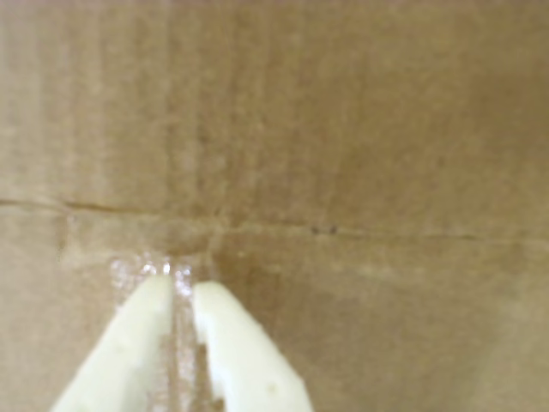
Pixel (525, 262) is how far from the camera in centimeters? A rough figure will do. Leave out the unit. 9
Point to the cardboard sheet, then give the depth in centimeters. (360, 128), 8 cm
Locate a white bed sheet with one point. Not found.
please estimate depth for pixel (268, 159)
Use centimeters. A rough figure will do. Leave out the unit. 8
What depth does the camera see the cup at (240, 241) at in centimeters? A rough figure will do. Leave out the unit. No cup visible.
